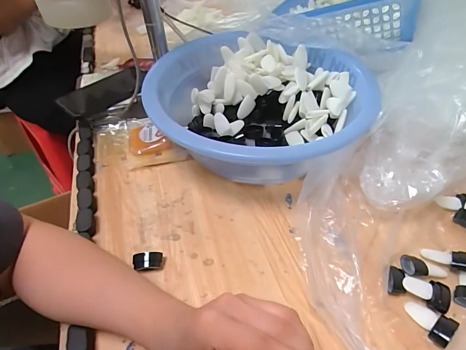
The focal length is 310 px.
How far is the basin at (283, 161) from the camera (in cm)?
50.3
